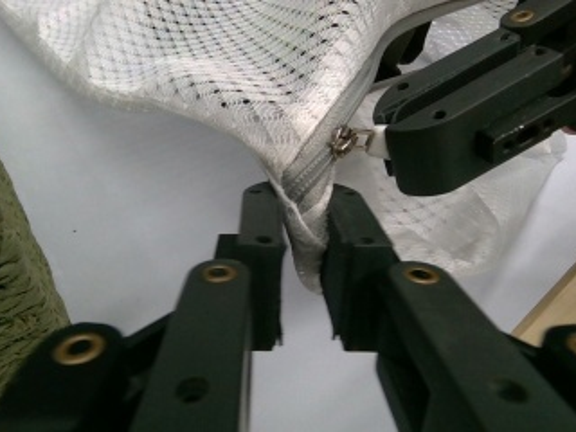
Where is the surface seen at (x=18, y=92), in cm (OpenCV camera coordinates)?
(-17.1, -7.8, 24.0)

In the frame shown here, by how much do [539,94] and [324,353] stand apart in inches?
5.77

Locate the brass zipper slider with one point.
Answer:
(342, 143)

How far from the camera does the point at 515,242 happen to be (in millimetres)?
267

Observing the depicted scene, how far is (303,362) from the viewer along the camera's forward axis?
18.8cm

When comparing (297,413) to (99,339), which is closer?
(99,339)

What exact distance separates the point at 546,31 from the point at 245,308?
10.6 cm

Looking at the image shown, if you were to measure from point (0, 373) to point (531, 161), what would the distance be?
1.132 feet

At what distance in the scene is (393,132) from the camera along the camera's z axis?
9.6cm

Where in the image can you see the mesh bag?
(236, 62)

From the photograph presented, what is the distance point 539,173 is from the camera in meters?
0.305

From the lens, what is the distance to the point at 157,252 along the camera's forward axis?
200 mm

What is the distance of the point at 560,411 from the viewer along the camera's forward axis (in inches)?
1.80

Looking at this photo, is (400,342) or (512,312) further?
(512,312)

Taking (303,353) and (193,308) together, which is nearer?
(193,308)

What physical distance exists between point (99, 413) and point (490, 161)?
0.091 m

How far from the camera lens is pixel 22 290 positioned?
0.082 m

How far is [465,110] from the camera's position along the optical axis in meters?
0.087

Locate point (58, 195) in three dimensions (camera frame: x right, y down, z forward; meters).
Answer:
(-0.124, -0.011, 0.205)
